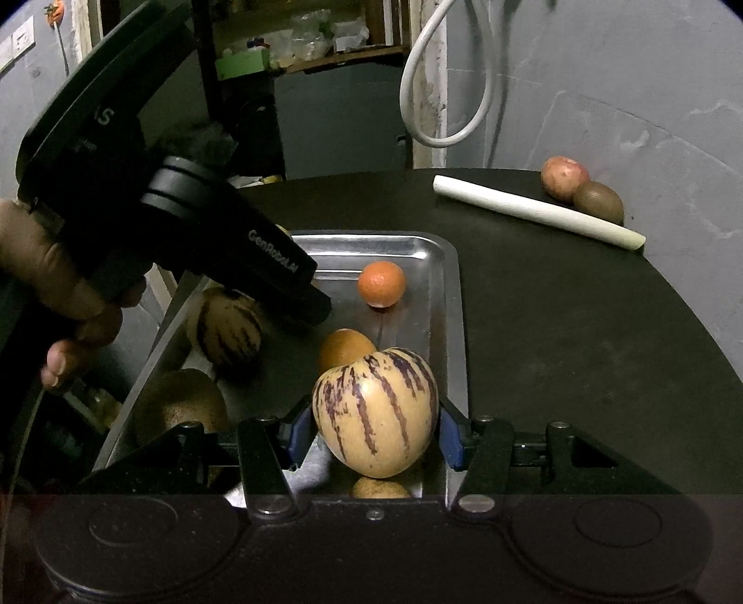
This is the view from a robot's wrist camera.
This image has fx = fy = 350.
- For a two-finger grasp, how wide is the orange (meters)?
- about 0.035 metres
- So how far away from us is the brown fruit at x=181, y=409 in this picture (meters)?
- about 0.145 metres
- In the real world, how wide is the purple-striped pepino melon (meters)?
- about 0.047 metres
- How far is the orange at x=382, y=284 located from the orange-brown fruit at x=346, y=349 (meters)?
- about 0.067 metres
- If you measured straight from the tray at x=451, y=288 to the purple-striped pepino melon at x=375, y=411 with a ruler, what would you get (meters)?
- about 0.149 metres
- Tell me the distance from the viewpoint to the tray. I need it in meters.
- about 0.242 metres
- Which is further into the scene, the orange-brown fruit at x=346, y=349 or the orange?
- the orange
